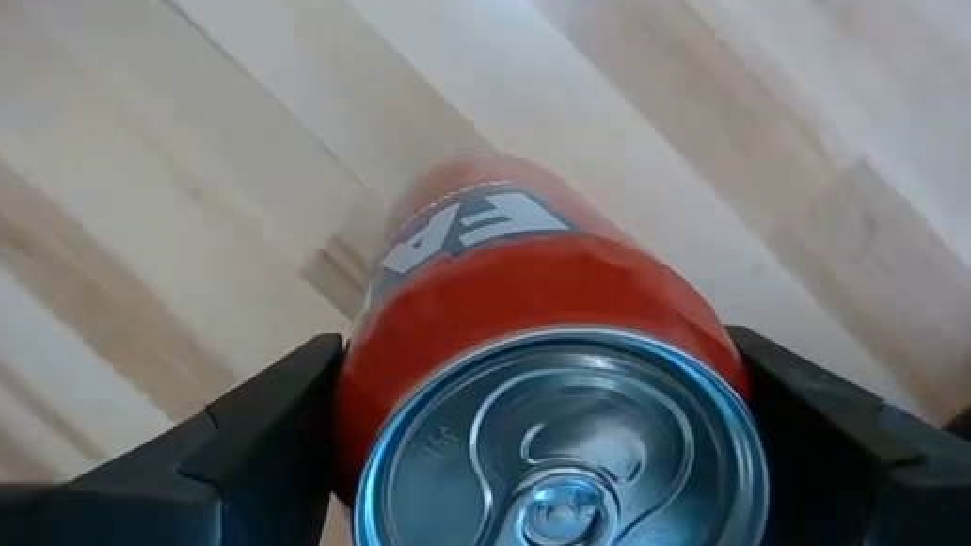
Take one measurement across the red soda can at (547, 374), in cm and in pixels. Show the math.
Physical size ≈ 5.1 cm
Opposite edges: (341, 374), (744, 374)
Apparent size = 744 − 341 = 403 px
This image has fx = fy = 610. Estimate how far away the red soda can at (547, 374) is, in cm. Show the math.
Distance = focal length × physical size ÷ apparent size = 610 × 5.1 ÷ 403 = 7.7 cm
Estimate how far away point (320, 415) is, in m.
0.089
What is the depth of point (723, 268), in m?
0.224
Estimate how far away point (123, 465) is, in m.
0.063
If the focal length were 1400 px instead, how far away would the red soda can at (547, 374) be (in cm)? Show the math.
Distance = focal length × physical size ÷ apparent size = 1400 × 5.1 ÷ 403 = 17.7 cm
